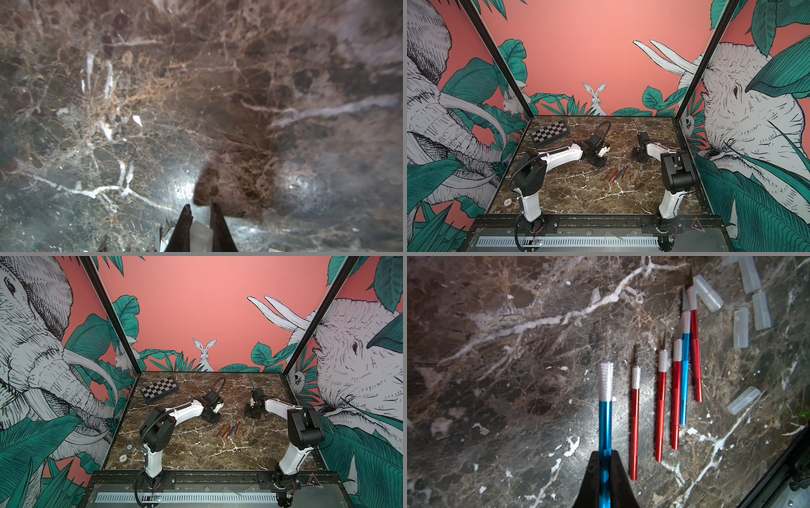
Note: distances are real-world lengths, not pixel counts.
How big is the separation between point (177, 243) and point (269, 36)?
96mm

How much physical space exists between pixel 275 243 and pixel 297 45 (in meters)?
0.108

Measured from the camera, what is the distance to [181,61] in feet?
0.259

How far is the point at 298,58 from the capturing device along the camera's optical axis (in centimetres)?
6.4

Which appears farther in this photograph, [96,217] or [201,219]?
[96,217]

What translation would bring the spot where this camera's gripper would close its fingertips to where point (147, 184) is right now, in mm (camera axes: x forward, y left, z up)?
(15, 41, 10)

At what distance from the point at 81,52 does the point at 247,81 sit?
4.43 inches

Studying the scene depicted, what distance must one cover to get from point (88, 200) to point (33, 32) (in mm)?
137

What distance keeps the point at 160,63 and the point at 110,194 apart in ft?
0.382

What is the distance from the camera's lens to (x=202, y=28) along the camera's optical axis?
7.2 centimetres

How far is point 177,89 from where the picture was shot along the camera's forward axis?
0.276ft

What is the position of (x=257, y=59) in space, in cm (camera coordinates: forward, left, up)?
(6.8, -2.8, 3.2)

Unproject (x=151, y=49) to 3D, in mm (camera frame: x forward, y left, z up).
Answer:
(82, 28, 44)

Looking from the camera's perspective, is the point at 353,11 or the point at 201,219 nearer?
the point at 353,11

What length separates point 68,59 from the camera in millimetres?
102

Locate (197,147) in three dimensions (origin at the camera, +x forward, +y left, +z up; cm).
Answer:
(9.0, 0.2, -1.1)

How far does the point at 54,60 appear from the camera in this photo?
0.106m

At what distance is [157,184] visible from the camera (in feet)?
0.352

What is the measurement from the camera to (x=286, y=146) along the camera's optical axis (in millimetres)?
74

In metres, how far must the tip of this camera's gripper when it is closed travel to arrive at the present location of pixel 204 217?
0.011

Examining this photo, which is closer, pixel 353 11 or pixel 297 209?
pixel 353 11

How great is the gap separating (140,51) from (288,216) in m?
0.127

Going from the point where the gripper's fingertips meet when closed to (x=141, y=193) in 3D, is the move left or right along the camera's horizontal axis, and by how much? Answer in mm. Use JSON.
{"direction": "left", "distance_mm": 48}

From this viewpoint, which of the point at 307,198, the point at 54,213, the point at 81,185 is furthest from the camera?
the point at 54,213

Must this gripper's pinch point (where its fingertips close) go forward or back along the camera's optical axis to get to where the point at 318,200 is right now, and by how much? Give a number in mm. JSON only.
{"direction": "back", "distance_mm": 19}

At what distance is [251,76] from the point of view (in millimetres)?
71

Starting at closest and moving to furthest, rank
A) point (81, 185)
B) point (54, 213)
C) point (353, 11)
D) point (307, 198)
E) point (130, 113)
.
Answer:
point (353, 11) → point (307, 198) → point (130, 113) → point (81, 185) → point (54, 213)
